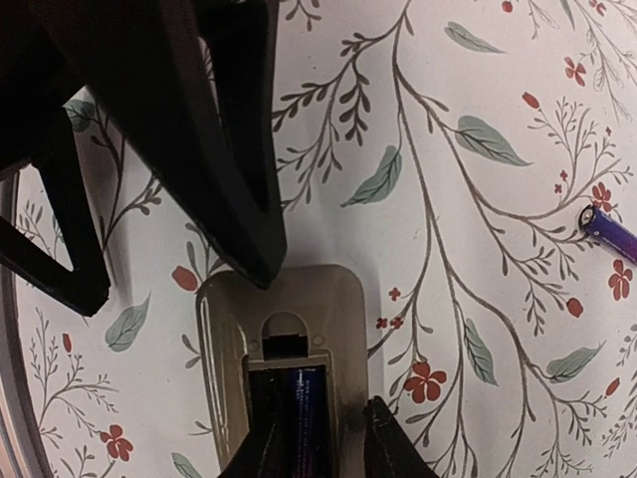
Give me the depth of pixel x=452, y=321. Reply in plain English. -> From where the picture was taken, pixel x=452, y=321 is about 4.2in away.
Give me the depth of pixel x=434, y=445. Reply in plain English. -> From where the picture was taken, pixel x=434, y=445 is about 4.1in away.
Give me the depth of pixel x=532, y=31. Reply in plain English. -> From where the picture was taken, pixel x=532, y=31 is about 4.4in away.
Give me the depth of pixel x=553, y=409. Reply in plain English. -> From where the picture was taken, pixel x=553, y=409 is about 4.0in away.
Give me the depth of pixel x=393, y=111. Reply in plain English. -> From where the picture was taken, pixel x=393, y=111 is about 4.4in away.
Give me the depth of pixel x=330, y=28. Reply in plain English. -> From where the picture was taken, pixel x=330, y=28 is about 4.6in away.
